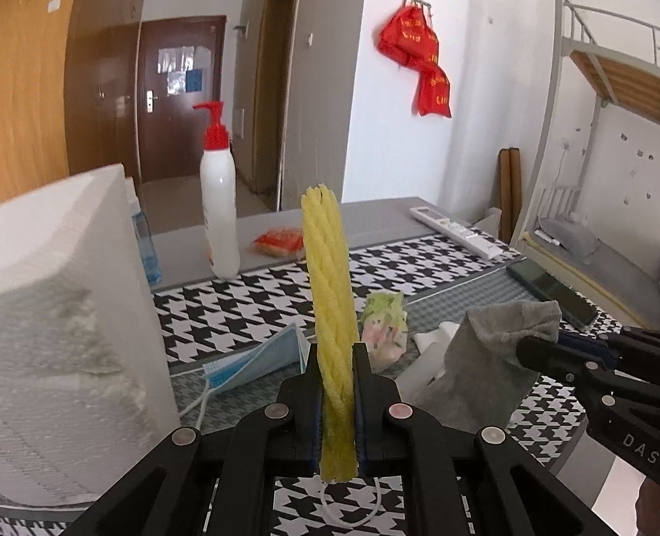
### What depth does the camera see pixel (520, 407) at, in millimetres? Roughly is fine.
about 205 mm

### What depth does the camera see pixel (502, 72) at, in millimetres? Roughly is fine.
about 1477 mm

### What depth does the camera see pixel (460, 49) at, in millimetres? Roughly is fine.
about 1260 mm

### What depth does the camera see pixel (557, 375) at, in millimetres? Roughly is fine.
about 113 mm

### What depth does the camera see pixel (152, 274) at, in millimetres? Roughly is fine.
about 313 mm

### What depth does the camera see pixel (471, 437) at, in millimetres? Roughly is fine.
about 67 mm

